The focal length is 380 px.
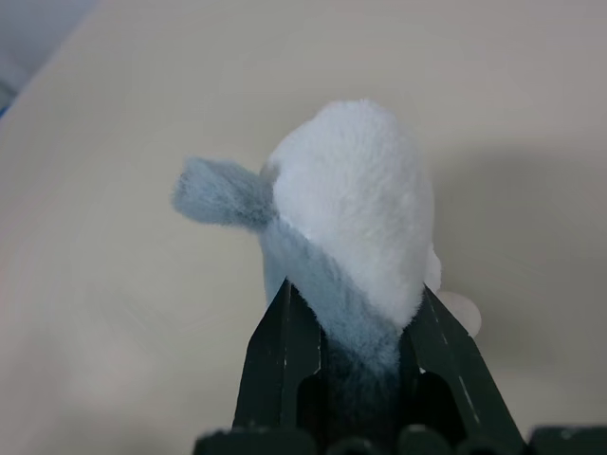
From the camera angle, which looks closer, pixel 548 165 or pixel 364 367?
pixel 364 367

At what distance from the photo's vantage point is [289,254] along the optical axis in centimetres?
7.1

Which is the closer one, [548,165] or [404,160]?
[404,160]

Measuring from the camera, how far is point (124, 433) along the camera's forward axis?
0.613 feet

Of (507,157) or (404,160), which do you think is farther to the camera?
(507,157)

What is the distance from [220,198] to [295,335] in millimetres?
29

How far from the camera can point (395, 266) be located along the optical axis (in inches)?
2.61

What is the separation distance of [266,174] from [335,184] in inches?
0.70

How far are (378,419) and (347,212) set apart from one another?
3.7 cm

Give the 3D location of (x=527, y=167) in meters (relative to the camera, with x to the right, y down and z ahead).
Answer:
(0.092, -0.024, 0.149)

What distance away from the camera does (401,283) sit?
66 mm

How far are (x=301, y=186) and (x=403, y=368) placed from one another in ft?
0.125

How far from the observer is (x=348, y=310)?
65 mm

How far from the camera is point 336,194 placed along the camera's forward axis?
70 mm

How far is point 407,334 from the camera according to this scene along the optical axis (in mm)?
65

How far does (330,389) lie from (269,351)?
0.54 inches

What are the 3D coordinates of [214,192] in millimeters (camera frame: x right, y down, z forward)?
(-16, -7, 71)

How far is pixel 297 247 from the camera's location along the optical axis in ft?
0.232

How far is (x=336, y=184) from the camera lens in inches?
2.80

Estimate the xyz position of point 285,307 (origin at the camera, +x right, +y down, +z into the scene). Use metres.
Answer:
(-0.002, 0.015, 0.070)
